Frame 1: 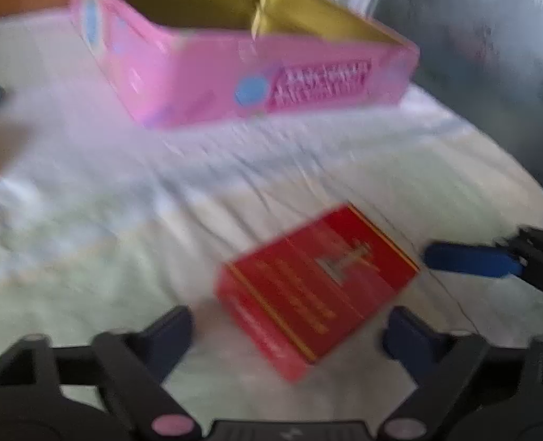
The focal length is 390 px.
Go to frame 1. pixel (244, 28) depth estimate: 0.535m.
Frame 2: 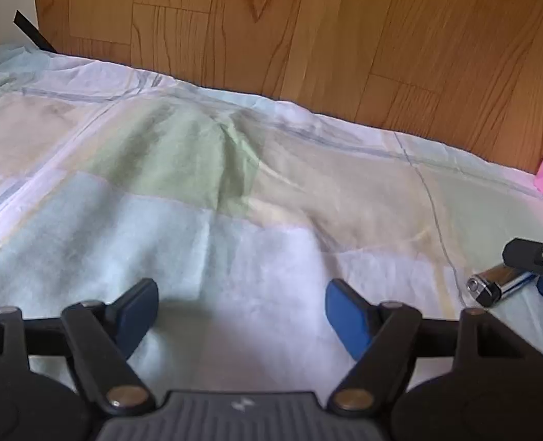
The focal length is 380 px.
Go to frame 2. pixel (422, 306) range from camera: 0.189m.
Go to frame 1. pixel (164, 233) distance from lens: 0.186m.
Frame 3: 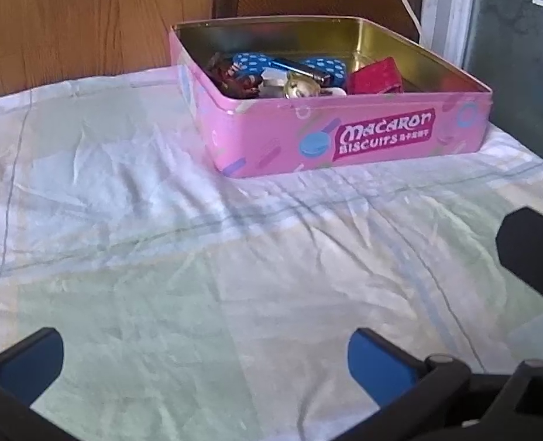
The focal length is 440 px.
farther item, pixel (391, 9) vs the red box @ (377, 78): Pixel (391, 9).
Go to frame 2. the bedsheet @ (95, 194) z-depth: 0.200m.
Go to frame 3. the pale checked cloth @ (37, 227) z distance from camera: 0.289m.
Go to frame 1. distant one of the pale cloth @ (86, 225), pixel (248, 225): Pixel (248, 225).
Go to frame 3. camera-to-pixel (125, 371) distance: 0.209m.
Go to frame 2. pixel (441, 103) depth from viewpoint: 0.384m.
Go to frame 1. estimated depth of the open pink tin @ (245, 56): 0.242m.
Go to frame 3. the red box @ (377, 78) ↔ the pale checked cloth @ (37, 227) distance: 0.394m.
